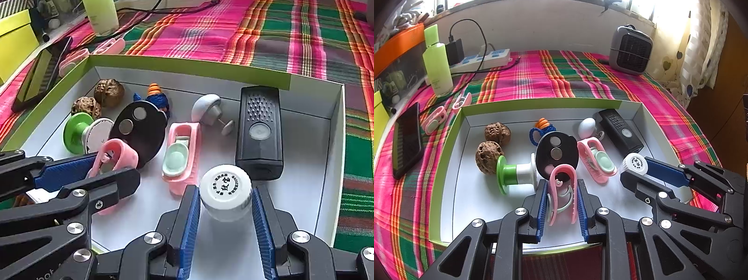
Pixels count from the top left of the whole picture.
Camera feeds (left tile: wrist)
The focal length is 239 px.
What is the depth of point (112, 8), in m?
0.313
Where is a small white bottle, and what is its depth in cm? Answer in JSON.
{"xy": [225, 187], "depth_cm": 11.8}
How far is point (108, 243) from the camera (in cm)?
12.4
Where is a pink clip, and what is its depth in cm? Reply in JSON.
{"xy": [118, 153], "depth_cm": 13.9}
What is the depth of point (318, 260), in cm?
6.5
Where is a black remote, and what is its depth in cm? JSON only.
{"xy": [260, 129], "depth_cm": 14.2}
